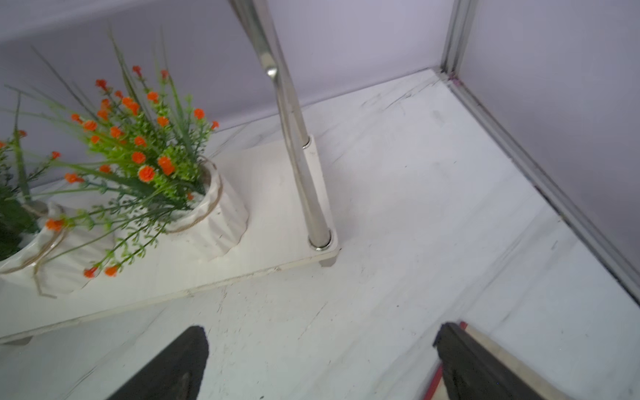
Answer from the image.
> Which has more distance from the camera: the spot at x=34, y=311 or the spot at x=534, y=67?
The spot at x=534, y=67.
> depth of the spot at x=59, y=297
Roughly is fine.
Around 321 millimetres.
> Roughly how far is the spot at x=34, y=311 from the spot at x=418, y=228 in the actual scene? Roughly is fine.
Around 518 millimetres.
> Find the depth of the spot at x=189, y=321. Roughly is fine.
Around 341 millimetres.
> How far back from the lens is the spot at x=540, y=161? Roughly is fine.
Around 392 millimetres.
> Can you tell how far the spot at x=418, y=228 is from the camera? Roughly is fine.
Around 355 millimetres.
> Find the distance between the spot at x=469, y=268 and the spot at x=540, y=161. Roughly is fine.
Around 226 millimetres.
